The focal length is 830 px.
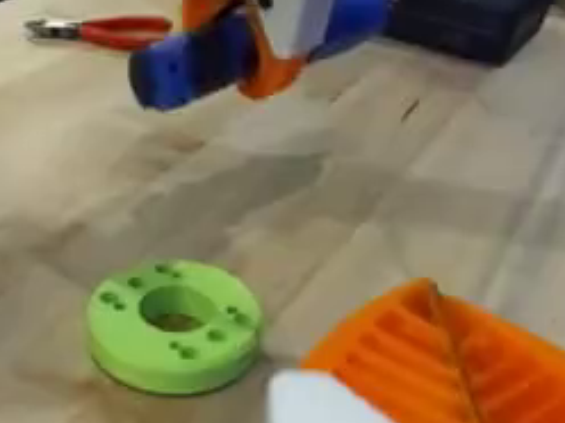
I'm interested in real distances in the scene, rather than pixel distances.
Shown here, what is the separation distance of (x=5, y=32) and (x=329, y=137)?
1.076 ft

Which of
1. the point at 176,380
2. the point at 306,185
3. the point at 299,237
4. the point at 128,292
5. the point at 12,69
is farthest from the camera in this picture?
the point at 12,69

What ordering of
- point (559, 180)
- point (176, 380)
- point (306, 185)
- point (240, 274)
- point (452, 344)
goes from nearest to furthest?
point (452, 344)
point (176, 380)
point (240, 274)
point (306, 185)
point (559, 180)

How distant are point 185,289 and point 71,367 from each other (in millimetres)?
72

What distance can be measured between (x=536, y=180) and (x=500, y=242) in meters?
0.098

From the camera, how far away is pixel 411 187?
59.0cm

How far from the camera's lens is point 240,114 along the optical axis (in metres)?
0.663

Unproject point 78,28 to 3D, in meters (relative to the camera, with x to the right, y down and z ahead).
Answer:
(-0.186, -0.166, 0.761)

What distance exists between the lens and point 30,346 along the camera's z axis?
1.346 feet

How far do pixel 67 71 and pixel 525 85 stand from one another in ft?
1.331

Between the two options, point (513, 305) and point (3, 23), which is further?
point (3, 23)

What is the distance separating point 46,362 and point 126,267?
3.52 inches

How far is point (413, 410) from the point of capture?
0.455 ft

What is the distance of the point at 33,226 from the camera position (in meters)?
0.502

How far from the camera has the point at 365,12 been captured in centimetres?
52.5

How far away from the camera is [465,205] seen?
1.891 ft

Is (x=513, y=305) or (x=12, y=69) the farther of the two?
(x=12, y=69)

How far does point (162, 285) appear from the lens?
0.430 m

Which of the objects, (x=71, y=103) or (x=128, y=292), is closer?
(x=128, y=292)

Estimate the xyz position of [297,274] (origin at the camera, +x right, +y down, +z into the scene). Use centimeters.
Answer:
(0.8, 3.7, 48.7)

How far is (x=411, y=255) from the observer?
51.7 cm

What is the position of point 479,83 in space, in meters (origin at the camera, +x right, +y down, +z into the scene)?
(0.175, -0.114, 0.768)

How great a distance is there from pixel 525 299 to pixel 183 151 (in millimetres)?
258
